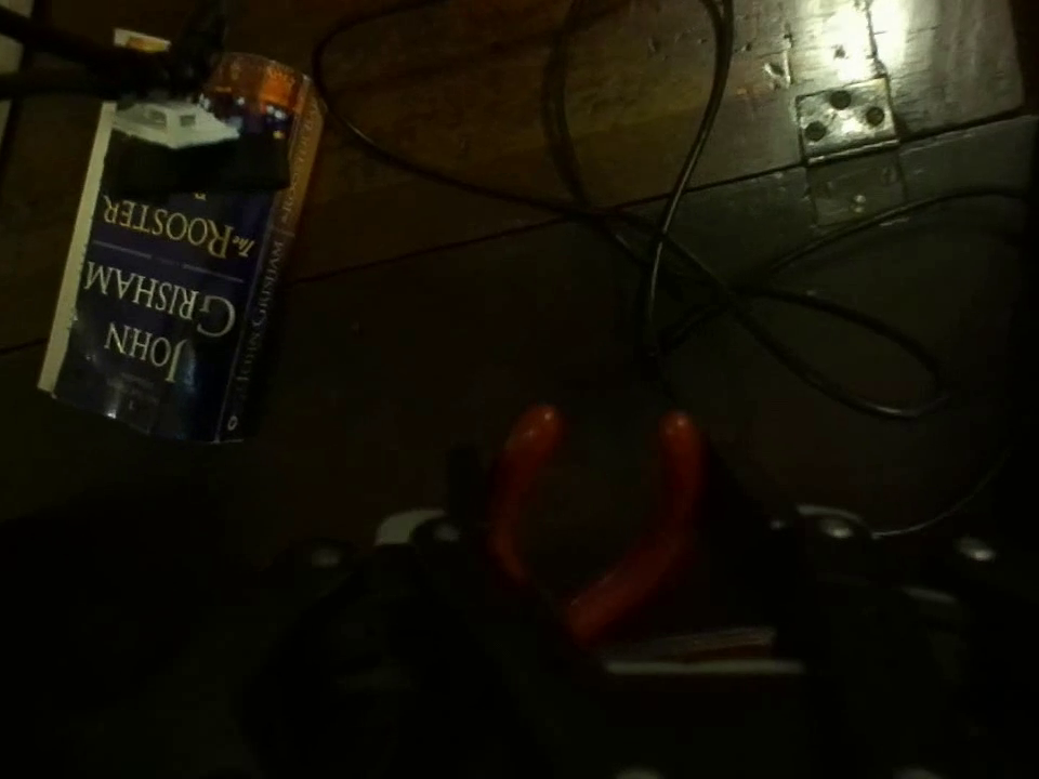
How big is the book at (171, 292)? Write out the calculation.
Real size ≈ 18.9 cm
Edges: (139, 430), (227, 53)
Size in pixels = sqrt((227 - 139)^2 + (430 - 53)^2) = 387 px
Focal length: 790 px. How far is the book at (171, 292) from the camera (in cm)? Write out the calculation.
Depth = focal length * real size / size in pixels = 790 * 18.9 / 387 = 38.6 cm
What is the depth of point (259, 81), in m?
0.379
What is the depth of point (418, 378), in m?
0.419
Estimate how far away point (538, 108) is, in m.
0.397
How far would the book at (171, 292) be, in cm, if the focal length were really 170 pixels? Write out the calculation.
Depth = focal length * real size / size in pixels = 170 * 18.9 / 387 = 8.3 cm
